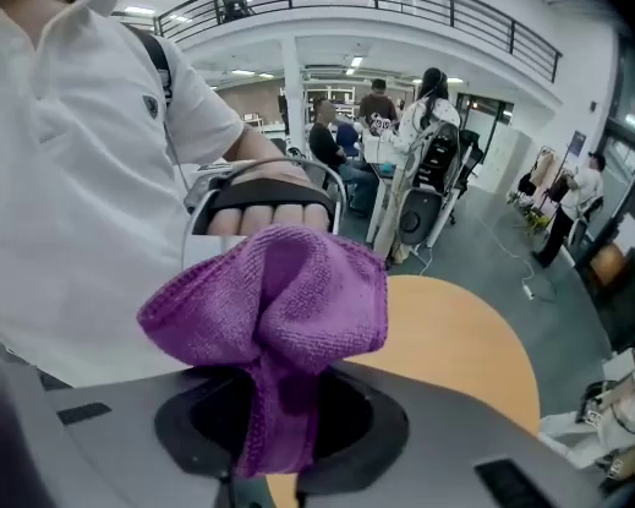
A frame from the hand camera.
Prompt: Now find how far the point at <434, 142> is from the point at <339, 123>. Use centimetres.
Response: about 239.1 cm

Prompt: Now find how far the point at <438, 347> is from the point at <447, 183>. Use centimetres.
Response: about 112.2 cm

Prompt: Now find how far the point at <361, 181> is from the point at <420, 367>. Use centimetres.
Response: about 183.1 cm

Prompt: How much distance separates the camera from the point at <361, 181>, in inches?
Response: about 76.1 in

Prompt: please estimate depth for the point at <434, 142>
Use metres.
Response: about 1.007 m

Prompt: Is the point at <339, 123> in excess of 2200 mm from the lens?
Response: yes

